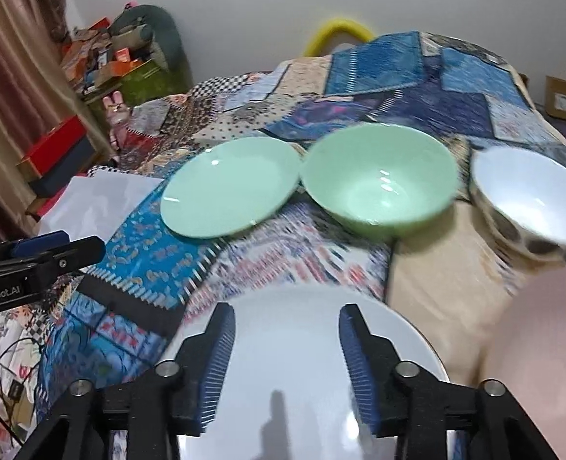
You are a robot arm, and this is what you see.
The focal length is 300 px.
[INFO] the surface at (214,343) range from camera: 89 millimeters
[INFO] estimated depth of the surface at (125,49): 1313 millimeters
[INFO] the surface at (402,317) range from camera: 177 millimeters
